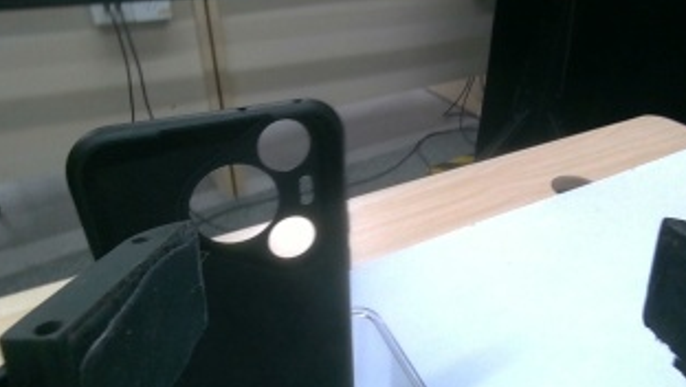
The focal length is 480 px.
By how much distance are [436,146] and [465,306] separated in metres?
1.722

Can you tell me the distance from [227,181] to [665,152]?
1.305m

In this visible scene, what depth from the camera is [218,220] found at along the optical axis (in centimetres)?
151.3

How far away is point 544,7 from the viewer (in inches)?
51.09

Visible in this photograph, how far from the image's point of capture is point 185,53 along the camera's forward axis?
1315 mm

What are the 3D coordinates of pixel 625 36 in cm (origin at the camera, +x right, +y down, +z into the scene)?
(72.2, -40.2, 117.6)

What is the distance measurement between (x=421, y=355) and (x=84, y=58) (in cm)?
122.6

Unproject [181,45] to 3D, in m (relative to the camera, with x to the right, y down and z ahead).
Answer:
(-0.423, -0.390, 1.299)

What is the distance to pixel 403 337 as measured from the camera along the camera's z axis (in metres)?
0.280

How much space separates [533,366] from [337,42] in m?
1.398

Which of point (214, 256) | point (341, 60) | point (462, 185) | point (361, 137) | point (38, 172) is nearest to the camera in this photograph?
point (214, 256)

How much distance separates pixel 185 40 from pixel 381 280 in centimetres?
116.7

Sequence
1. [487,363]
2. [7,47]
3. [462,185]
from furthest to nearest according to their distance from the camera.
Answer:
1. [7,47]
2. [462,185]
3. [487,363]

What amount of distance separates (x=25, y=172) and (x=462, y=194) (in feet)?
4.050

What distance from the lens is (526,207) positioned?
390mm

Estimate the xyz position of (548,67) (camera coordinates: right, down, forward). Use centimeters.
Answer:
(62.0, -38.0, 140.3)

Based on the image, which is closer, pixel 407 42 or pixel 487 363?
pixel 487 363

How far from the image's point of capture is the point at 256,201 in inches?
63.24

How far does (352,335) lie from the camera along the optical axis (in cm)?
19.6

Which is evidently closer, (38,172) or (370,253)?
(370,253)

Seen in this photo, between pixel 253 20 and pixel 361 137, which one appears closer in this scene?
pixel 253 20

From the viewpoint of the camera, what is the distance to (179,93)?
1356 mm

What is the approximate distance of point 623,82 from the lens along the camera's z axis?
121.8 centimetres
